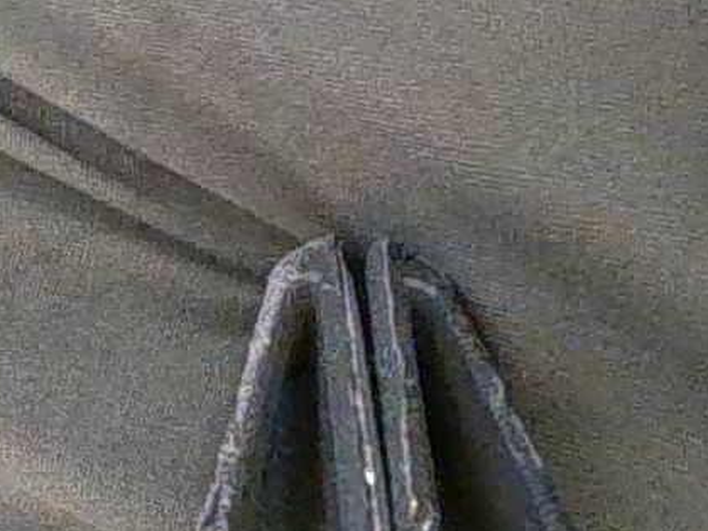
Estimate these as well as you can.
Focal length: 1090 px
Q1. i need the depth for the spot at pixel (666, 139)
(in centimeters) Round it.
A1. 11 cm

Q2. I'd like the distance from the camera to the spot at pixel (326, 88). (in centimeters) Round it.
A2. 11 cm

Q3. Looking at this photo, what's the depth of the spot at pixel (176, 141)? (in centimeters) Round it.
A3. 12 cm

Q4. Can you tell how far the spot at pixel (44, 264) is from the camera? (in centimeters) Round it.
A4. 12 cm

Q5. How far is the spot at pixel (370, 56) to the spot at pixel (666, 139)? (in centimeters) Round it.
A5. 3 cm

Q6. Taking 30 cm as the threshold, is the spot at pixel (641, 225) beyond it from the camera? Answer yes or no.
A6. No

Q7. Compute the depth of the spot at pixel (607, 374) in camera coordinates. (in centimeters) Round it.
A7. 11 cm

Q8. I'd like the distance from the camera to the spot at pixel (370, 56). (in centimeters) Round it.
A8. 11 cm

